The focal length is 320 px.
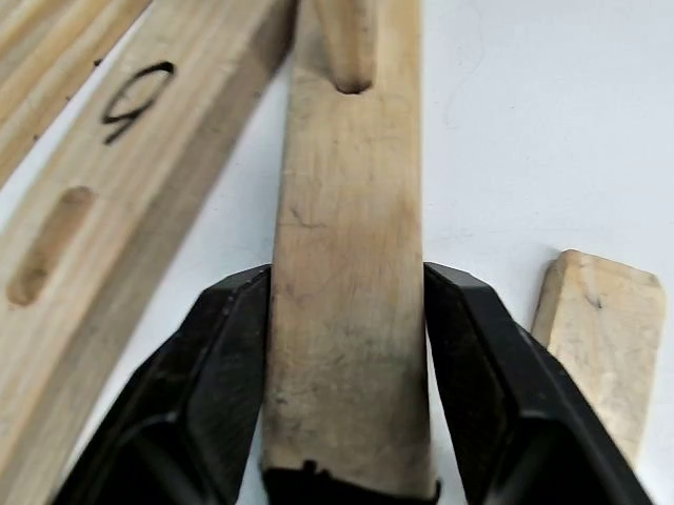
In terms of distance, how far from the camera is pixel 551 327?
0.093 metres

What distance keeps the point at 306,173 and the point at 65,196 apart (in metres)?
0.082

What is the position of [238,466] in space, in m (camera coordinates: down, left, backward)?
(0.042, 0.022, -0.066)

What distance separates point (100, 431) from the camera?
0.055 metres

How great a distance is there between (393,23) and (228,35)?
2.41 inches

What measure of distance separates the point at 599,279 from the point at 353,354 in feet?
0.252

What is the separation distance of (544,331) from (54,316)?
14.3cm

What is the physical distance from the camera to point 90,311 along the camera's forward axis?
0.095m

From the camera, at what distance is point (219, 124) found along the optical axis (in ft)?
0.387

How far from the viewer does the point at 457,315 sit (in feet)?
0.226

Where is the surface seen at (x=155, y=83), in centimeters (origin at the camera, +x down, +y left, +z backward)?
(-6.6, 6.9, -11.8)

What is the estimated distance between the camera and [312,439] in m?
0.076

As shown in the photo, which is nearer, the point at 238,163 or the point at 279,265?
the point at 279,265

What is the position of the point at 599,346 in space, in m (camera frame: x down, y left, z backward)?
(0.024, -0.073, -0.091)

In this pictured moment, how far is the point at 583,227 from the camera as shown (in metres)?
0.107

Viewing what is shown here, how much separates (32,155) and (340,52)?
0.440 ft

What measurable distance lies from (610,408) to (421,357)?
5.6cm

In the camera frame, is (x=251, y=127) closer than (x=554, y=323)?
No

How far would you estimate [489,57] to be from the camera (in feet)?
0.405

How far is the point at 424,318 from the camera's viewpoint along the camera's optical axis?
0.083 meters
